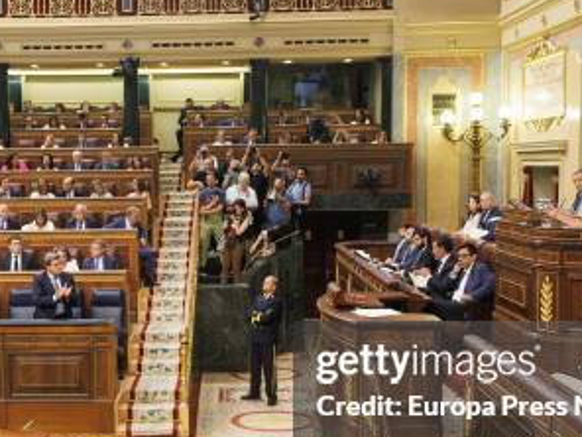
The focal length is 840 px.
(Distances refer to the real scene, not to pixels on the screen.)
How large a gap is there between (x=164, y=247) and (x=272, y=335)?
2.67 m

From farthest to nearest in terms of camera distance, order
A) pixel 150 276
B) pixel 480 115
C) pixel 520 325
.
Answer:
pixel 480 115 > pixel 150 276 > pixel 520 325

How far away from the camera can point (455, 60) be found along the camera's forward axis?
46.8 feet

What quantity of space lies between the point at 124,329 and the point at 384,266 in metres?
2.72

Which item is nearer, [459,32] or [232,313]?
[232,313]

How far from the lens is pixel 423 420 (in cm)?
486

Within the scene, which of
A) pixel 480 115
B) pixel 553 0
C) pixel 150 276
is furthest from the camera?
pixel 480 115

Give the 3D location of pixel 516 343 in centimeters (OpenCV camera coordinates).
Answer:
(116, 65, 452)

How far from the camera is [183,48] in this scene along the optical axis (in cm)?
1487

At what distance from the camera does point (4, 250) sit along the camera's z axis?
27.5 ft

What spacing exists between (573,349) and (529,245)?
2.86 ft

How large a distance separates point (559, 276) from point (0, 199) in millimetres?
6557

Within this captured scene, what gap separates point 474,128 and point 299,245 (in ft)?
11.3

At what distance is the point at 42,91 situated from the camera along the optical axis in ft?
57.9

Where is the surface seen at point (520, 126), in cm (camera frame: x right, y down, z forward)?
(330, -133, 1279)

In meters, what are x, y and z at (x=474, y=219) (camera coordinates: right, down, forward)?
(1.97, 0.02, 9.42)

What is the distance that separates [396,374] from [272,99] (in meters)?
13.3

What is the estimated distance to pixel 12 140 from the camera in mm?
14645

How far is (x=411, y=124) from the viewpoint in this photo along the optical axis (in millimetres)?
14421

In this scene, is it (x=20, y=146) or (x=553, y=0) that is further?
(x=20, y=146)

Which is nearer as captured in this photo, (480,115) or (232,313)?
(232,313)

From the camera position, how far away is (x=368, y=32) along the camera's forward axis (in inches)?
582

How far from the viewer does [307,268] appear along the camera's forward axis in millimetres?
14234
